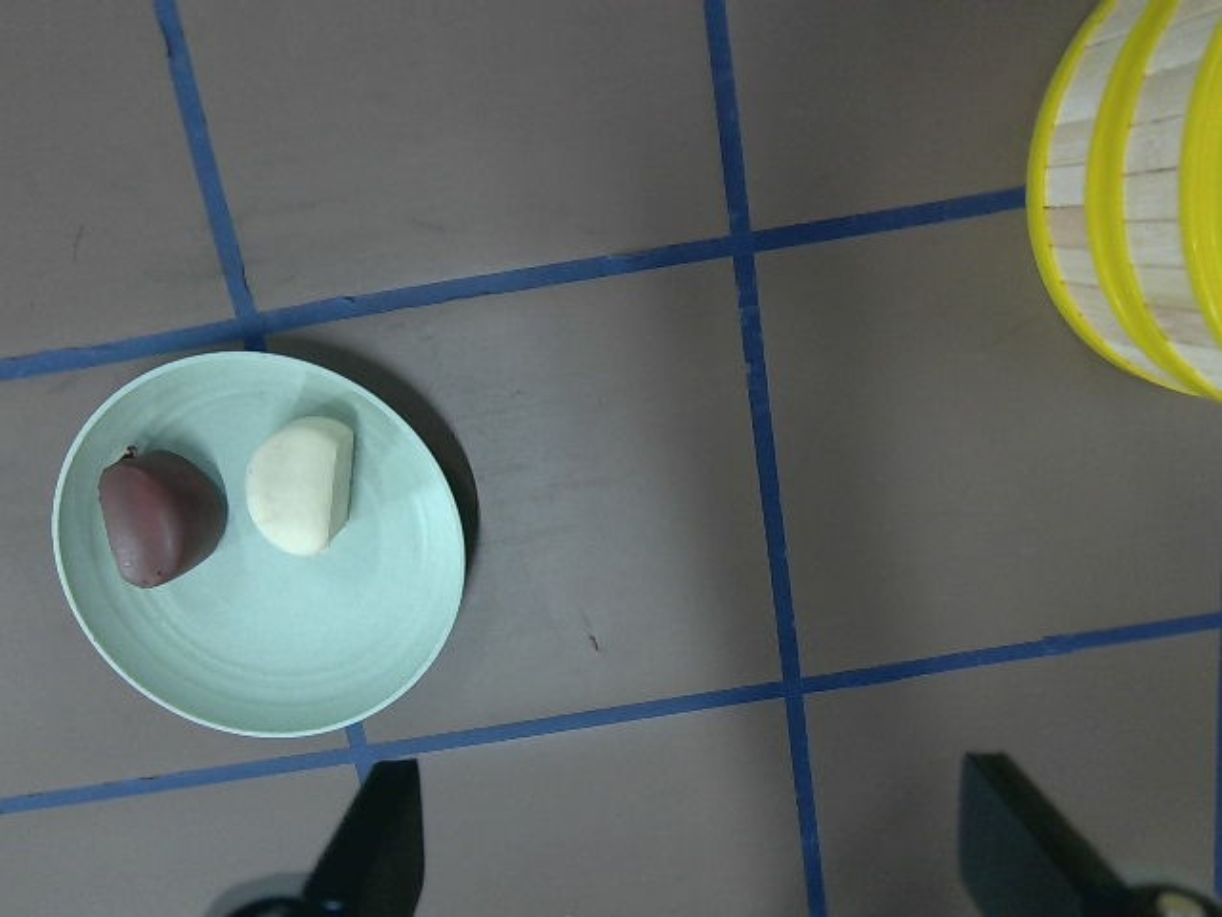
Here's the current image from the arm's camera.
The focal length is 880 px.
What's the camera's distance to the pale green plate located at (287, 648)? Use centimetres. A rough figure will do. Roughly 46cm from the viewpoint.
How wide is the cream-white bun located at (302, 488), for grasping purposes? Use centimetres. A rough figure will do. It's about 5cm across.
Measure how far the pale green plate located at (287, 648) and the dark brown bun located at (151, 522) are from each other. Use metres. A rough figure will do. That's roughly 0.10m.
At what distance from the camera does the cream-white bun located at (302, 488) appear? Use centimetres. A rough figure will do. Around 40cm.
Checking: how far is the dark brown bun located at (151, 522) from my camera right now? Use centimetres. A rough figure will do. Depth: 41cm.
